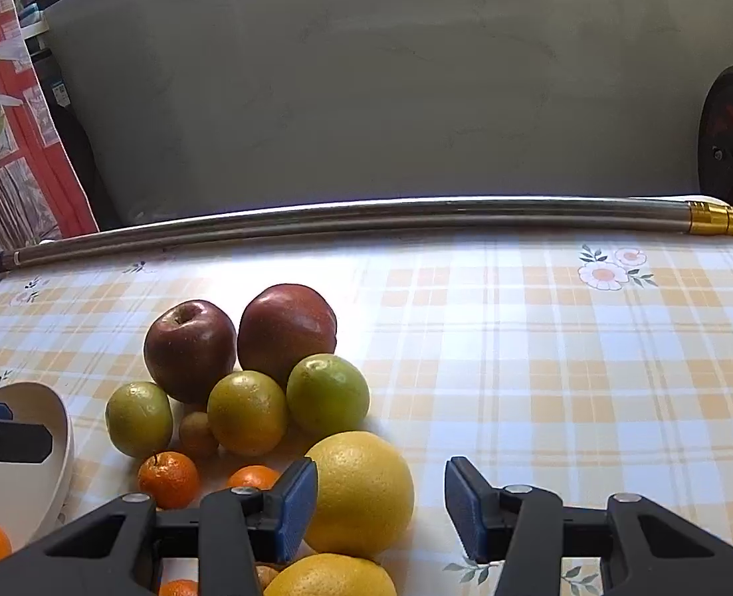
[request] Say whether the spot at x=286, y=50 is located less than 71 cm from the camera that shot this.
[A] Yes
[B] No
[reply] [B]
[request] Say whether the spot at x=98, y=80 is located less than 300 cm from the camera that shot this.
[A] No
[B] Yes
[reply] [B]
[request] Say whether the spot at x=282, y=229 is located less than 90 cm from the camera that shot this.
[A] No
[B] Yes
[reply] [B]
[request] Say whether the spot at x=195, y=539 is located less than 5 cm from the camera that shot this.
[A] Yes
[B] No
[reply] [B]
[request] Say whether the spot at x=288, y=405 is located less than 20 cm from the camera that shot this.
[A] No
[B] Yes
[reply] [A]
